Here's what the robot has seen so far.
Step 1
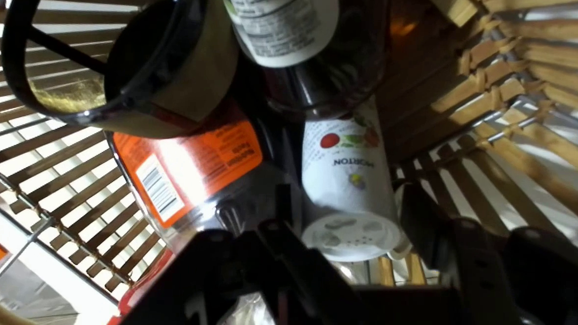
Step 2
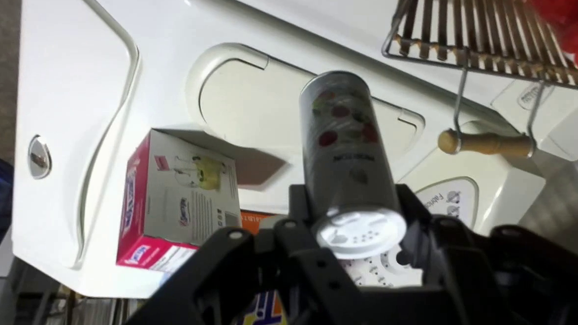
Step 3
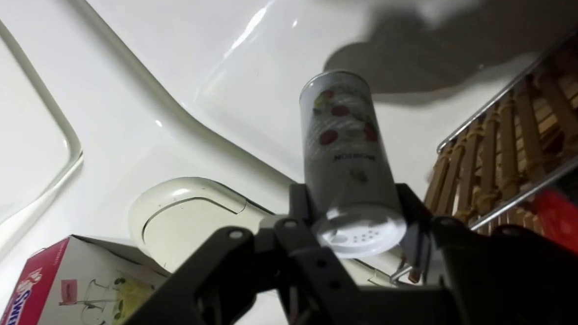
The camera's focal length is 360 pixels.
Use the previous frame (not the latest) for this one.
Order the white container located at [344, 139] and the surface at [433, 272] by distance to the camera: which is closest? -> The surface at [433, 272].
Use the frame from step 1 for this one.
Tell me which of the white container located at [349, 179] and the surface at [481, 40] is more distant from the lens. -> The surface at [481, 40].
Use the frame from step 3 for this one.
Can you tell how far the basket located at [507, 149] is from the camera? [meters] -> 0.217 metres.
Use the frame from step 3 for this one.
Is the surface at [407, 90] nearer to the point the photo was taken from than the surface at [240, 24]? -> No.
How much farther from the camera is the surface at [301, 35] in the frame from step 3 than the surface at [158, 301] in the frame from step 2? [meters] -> 0.141 metres.
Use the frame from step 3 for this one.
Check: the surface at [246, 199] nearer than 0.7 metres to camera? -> Yes.
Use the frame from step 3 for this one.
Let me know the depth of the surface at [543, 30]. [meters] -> 0.231 metres.
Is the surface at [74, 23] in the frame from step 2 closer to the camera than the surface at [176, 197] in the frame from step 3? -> No.
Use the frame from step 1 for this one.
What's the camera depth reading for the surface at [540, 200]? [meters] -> 0.174 metres.
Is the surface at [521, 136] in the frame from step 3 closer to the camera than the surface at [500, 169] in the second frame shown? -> Yes.
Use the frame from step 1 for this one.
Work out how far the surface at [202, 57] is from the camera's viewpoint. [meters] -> 0.135 metres.
